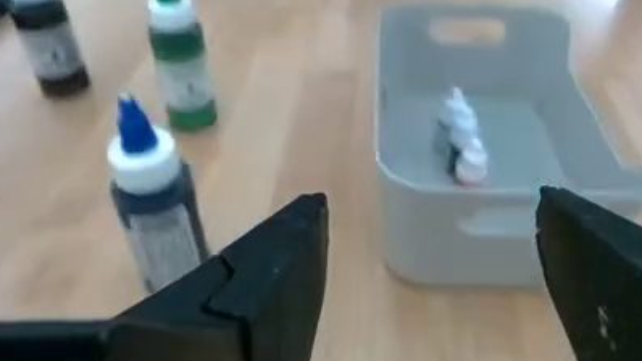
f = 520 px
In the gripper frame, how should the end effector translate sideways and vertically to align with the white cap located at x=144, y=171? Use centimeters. Move the gripper 11.0 centimeters to the left and 4.3 centimeters down.
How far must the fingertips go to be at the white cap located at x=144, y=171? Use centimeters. Something like 15.6 centimeters.
